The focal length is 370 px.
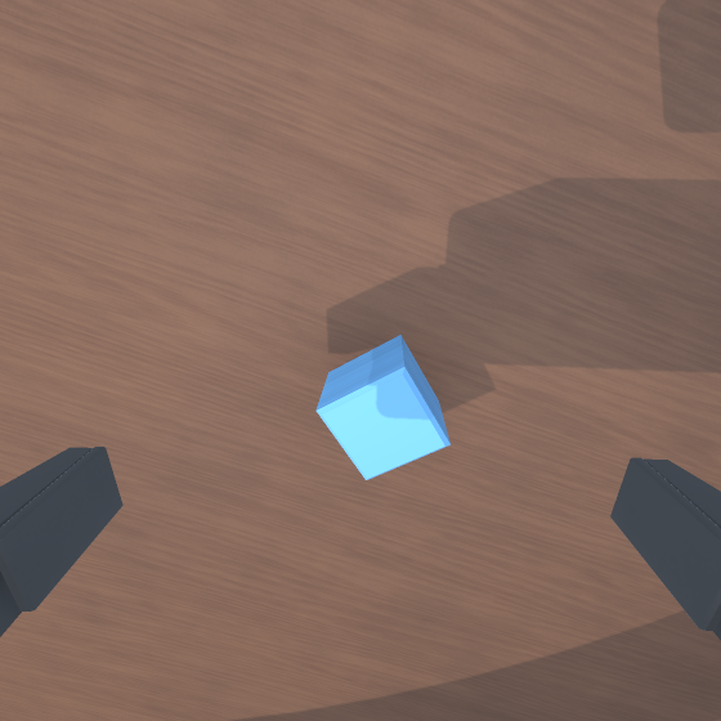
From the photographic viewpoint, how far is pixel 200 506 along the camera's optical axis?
160 mm

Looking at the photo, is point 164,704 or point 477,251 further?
point 164,704

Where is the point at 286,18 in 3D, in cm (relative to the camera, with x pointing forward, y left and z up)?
(9.2, 1.9, 8.6)

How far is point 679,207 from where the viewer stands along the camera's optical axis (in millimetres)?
103

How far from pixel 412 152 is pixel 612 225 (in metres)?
0.06

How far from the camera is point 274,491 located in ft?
0.50

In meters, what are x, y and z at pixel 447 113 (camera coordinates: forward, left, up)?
(0.098, -0.023, 0.066)

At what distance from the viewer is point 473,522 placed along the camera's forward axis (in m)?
0.15

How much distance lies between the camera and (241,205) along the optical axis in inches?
4.33

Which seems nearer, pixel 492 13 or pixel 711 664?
pixel 492 13

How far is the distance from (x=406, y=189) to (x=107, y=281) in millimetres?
101

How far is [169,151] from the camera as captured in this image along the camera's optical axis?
0.10 m

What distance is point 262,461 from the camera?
14.8 centimetres

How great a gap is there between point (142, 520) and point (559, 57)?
0.730 feet

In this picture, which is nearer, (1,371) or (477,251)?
(477,251)

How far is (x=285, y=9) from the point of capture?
0.09 metres

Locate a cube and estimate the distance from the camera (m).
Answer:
(383, 410), 0.102 m

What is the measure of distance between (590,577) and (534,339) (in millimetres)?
120
